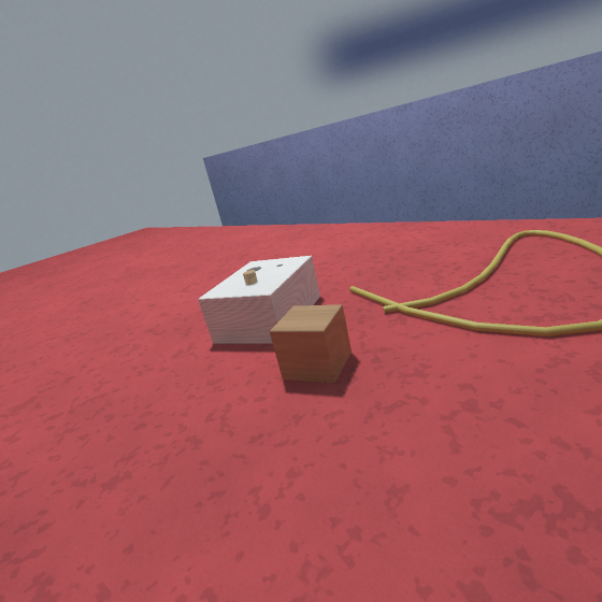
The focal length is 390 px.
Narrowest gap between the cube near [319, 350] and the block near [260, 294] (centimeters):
2.1
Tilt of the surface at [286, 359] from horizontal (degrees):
90
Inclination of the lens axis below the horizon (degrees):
21
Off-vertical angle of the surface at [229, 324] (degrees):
0
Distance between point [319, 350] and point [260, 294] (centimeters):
6.9
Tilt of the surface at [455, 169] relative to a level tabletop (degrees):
90
